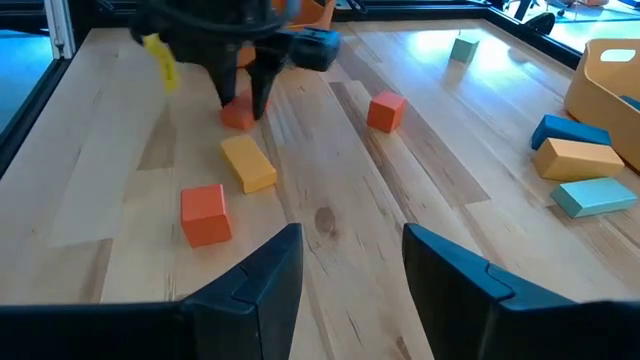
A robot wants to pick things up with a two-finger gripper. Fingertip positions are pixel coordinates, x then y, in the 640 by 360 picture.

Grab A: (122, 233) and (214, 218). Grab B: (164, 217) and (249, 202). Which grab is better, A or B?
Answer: B

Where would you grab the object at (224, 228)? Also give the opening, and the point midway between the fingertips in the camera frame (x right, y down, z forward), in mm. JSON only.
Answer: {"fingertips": [[171, 229], [244, 216]], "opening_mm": 51, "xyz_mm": [-86, 31, 240]}

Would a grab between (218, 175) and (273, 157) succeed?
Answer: Yes

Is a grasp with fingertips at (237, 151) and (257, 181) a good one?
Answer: No

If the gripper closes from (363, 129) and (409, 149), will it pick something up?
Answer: No

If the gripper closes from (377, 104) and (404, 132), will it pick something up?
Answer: Yes

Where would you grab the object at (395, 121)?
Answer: [[365, 109], [407, 127]]

